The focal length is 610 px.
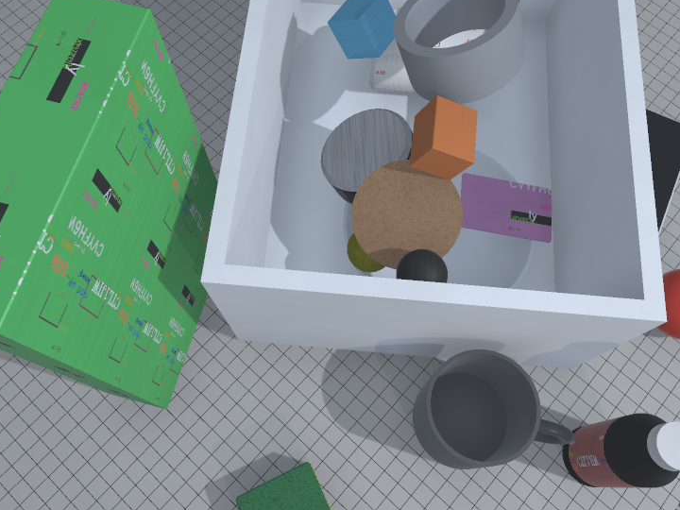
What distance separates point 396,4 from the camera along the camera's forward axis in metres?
0.68

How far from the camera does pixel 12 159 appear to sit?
0.30m

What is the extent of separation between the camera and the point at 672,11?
692mm

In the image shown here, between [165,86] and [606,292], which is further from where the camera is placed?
[606,292]

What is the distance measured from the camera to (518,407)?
49.3cm

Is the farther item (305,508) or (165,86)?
(305,508)

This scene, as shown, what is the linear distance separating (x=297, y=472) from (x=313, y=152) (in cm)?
30.7

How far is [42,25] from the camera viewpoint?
0.32 meters

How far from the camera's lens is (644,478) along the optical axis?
1.356 ft

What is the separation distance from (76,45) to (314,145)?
12.74 inches

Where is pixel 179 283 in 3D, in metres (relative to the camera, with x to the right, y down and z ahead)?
(-0.126, 0.023, 0.485)

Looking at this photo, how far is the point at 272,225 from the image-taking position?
0.59 meters

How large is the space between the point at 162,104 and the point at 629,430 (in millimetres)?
377

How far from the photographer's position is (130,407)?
53.4cm

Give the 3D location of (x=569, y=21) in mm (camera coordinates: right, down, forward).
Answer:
(224, -228, 598)

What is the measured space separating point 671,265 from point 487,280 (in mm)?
185

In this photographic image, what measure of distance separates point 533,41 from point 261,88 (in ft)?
1.15

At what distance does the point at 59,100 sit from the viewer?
1.011 feet

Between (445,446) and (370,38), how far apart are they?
13.60 inches

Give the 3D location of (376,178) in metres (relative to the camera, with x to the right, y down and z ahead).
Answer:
(0.030, -0.063, 0.504)
